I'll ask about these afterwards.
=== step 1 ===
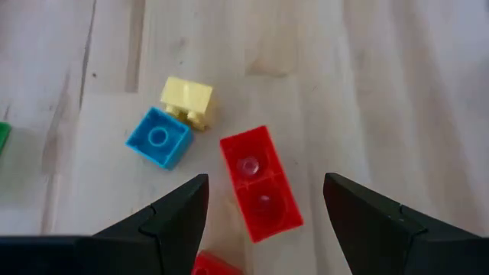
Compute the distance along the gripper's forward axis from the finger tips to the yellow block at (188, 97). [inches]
about 3 inches
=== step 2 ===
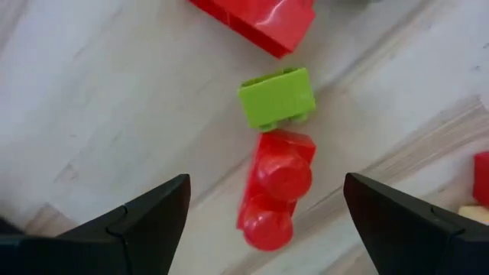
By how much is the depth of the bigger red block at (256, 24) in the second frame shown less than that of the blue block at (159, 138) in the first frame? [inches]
3 inches
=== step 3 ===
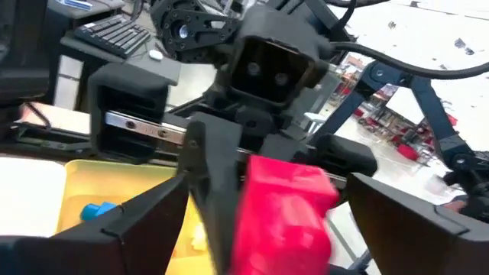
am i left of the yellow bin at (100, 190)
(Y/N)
N
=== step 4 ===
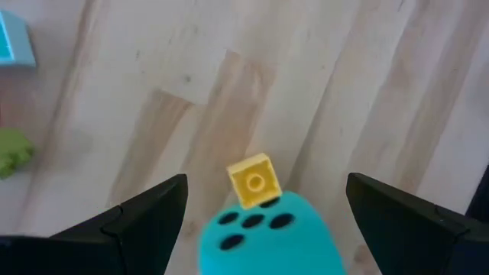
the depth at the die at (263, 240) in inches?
about 6 inches
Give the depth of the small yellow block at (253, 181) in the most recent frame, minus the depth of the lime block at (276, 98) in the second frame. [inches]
3 inches
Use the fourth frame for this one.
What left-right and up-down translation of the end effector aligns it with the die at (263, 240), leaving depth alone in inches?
0 inches to the left, then 2 inches down
